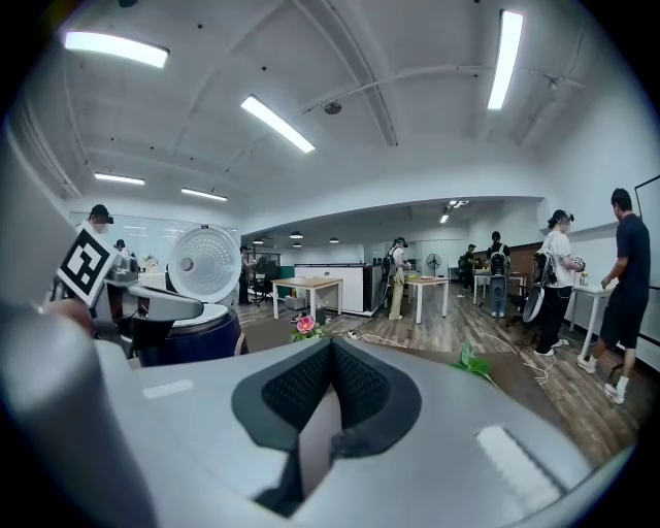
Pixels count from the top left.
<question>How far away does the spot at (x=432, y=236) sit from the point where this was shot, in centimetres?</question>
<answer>Close to 484.9 centimetres.</answer>
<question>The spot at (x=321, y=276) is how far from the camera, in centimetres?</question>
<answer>About 320.0 centimetres from the camera.</answer>
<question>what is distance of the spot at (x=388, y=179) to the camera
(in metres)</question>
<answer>Approximately 2.591 metres.</answer>
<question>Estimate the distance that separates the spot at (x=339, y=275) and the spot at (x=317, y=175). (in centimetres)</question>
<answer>About 236.1 centimetres.</answer>
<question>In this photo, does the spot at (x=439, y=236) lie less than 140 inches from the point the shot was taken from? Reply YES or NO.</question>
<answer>NO</answer>
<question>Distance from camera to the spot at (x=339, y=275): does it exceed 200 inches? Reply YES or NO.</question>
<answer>NO</answer>
